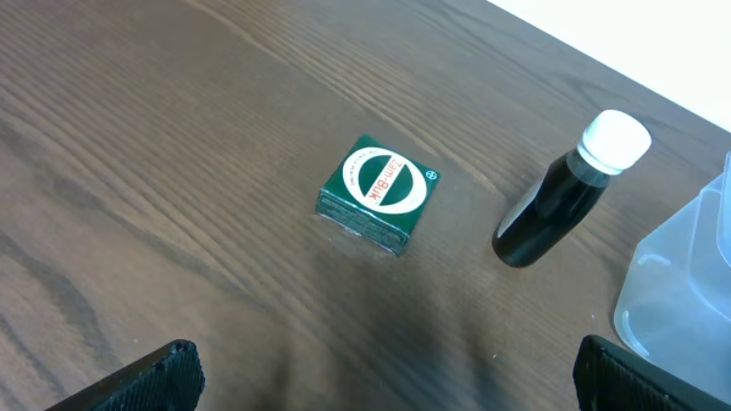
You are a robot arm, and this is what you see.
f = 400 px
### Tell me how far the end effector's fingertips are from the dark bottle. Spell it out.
eighteen centimetres

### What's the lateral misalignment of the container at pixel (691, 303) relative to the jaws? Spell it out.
seventeen centimetres right

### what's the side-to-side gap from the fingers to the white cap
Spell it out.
twelve centimetres right

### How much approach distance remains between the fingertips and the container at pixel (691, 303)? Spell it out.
eleven centimetres

